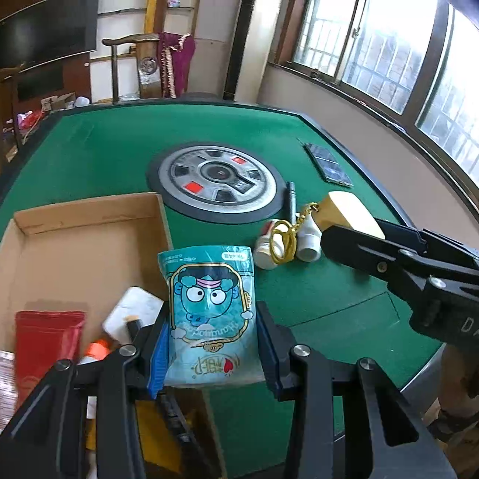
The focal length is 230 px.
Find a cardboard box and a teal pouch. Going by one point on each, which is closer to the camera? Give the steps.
Cardboard box: pixel (87, 235), depth ≈ 24.5 cm
Teal pouch: pixel (210, 306), depth ≈ 10.3 cm
Comparison: 10.3 < 24.5
Closer: teal pouch
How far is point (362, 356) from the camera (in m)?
0.20
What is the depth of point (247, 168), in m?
0.38
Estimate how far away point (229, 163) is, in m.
0.38
